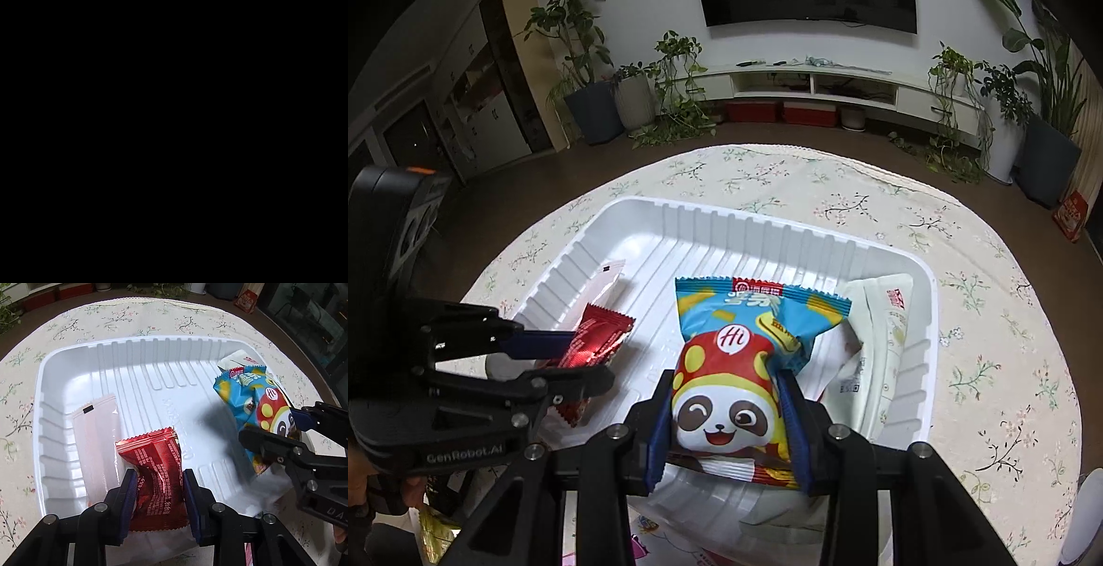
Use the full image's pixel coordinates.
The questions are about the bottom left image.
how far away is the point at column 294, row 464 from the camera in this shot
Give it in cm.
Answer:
9.9cm
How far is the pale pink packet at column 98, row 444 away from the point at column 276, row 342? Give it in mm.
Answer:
2076mm
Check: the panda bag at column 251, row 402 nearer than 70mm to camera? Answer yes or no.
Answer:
no
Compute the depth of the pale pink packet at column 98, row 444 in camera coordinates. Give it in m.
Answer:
0.129m
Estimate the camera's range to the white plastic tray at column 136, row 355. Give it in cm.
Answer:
18.0cm
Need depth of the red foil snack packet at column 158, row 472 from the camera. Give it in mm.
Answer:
114mm
